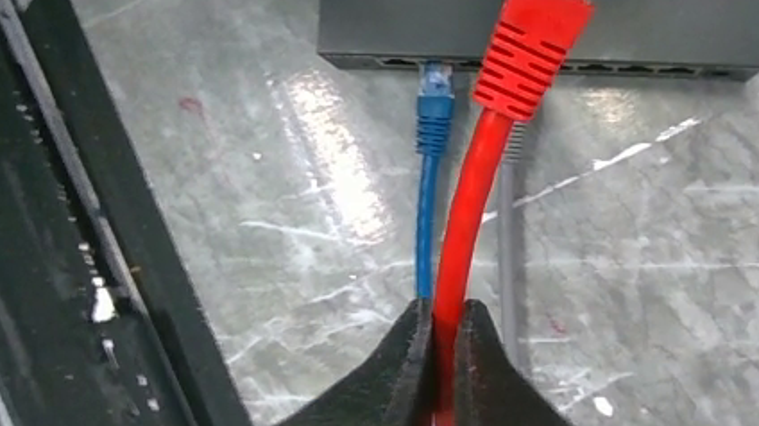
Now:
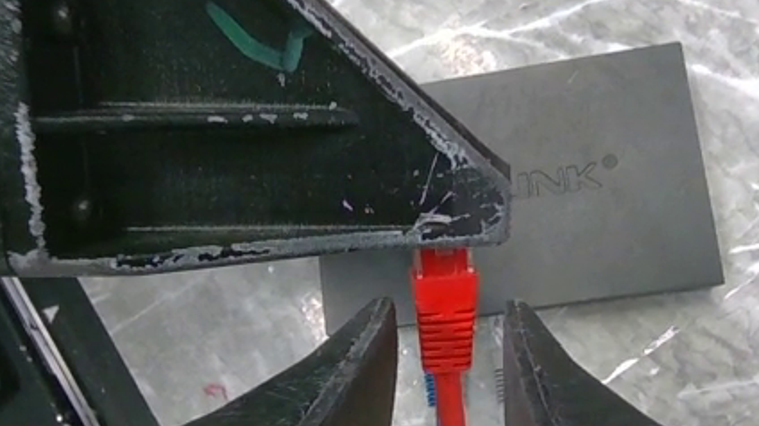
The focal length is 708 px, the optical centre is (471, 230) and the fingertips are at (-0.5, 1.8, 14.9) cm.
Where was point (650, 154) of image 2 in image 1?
out of view
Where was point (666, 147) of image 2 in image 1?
out of view
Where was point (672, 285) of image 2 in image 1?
[707, 59]
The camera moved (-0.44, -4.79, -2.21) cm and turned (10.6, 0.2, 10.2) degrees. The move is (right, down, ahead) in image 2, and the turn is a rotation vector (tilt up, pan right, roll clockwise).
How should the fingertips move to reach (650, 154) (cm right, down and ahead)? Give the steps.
In image 1: out of view, so can't triangulate
Depth by eye ≈ 27.9 cm
Right of the camera = (x - centre x) · depth / focal length = (650 - 471) · 27.9 / 708 = 7.1 cm
Down from the camera = (y - centre y) · depth / focal length = (154 - 230) · 27.9 / 708 = -3.0 cm
Offset = (right, down, depth) - fingertips = (7.1, -3.0, 27.9) - (-0.5, 1.8, 14.9) = (7.6, -4.8, 13.0) cm
Between the fingers? no
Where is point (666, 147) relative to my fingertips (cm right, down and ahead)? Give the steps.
In image 1: out of view, so can't triangulate
Depth by eye ≈ 27.9 cm
Right of the camera = (x - centre x) · depth / focal length = (666 - 471) · 27.9 / 708 = 7.7 cm
Down from the camera = (y - centre y) · depth / focal length = (147 - 230) · 27.9 / 708 = -3.3 cm
Offset = (right, down, depth) - fingertips = (7.7, -3.3, 27.9) - (-0.5, 1.8, 14.9) = (8.2, -5.1, 13.0) cm
Between the fingers? no
